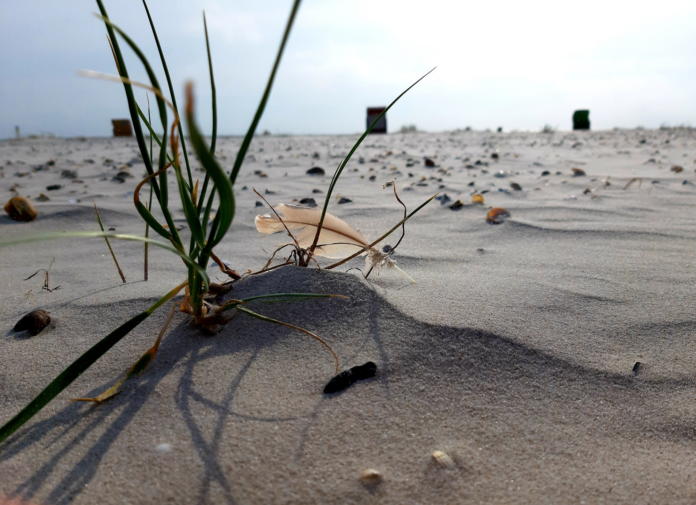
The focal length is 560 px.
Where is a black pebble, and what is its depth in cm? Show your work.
Position in the image: (350, 377)
Edges: (323, 390), (376, 365)
Apparent size = sqrt((376 - 323)^2 + (390 - 365)^2) = 59 px
Real size: about 2.6 cm
Distance = focal length * real size / apparent size = 560 * 2.6 / 59 = 24.7 cm
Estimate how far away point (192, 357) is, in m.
0.256
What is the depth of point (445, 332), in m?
0.274
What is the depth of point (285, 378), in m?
0.246
